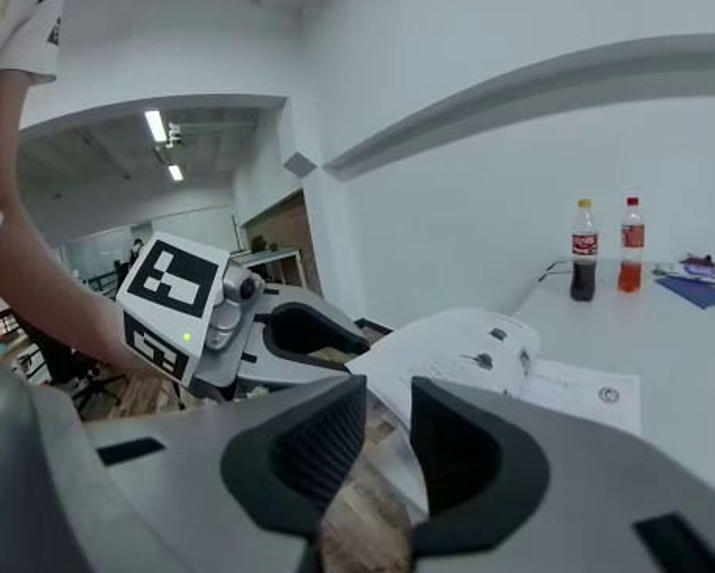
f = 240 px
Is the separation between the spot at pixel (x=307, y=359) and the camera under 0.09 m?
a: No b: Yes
a
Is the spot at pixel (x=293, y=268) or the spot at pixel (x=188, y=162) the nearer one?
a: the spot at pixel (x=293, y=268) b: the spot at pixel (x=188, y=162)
a
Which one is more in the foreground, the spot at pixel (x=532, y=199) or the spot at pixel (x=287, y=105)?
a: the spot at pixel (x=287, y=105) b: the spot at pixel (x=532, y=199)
b
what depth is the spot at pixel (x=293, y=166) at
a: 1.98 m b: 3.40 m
a
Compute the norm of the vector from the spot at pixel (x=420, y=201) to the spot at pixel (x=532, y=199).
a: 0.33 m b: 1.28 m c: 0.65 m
c
